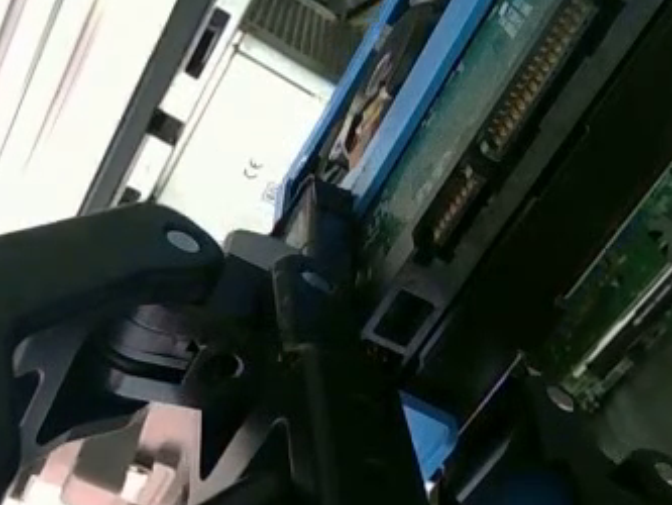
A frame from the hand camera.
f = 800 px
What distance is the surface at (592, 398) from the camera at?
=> The photo places the surface at (592, 398) at a depth of 54.9 cm.
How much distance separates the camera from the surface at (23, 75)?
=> The distance from the camera to the surface at (23, 75) is 46.8 cm.
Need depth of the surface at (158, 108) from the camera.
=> Along the camera's viewing axis, the surface at (158, 108) is 30.3 cm out.
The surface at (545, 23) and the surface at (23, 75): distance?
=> The surface at (545, 23) and the surface at (23, 75) are 41.7 cm apart.
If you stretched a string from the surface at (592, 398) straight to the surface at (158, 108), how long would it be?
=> The surface at (592, 398) and the surface at (158, 108) are 38.1 cm apart.
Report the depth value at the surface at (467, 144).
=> Looking through the camera, the surface at (467, 144) is about 12.2 cm away.
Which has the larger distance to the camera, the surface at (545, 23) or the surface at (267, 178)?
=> Between the surface at (545, 23) and the surface at (267, 178), the greater distance from the camera belongs to the surface at (267, 178).
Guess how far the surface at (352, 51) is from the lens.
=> The camera is separated from the surface at (352, 51) by 37.4 cm.
